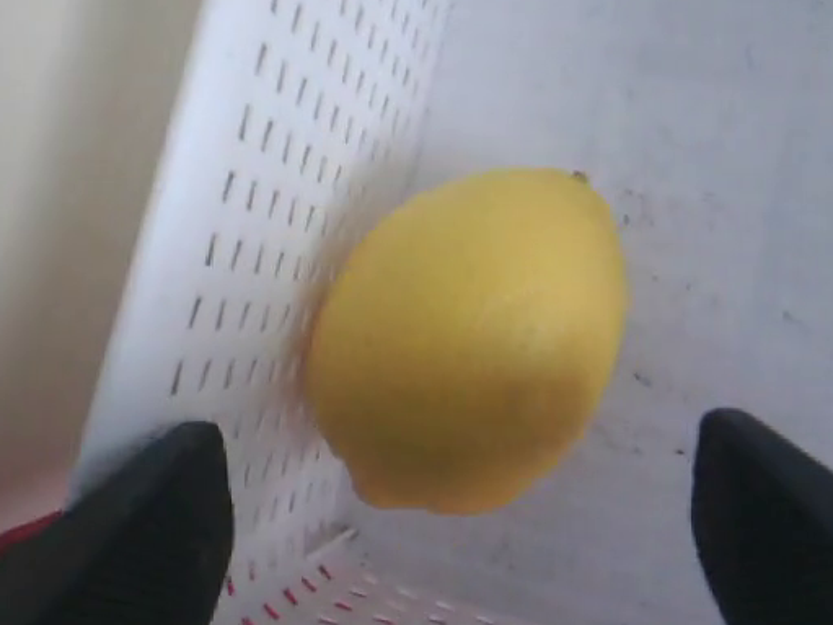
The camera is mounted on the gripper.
- How far ahead of your fingertips is the lemon, counting only the way the gripper faces? No need to be exact.
- 2 centimetres
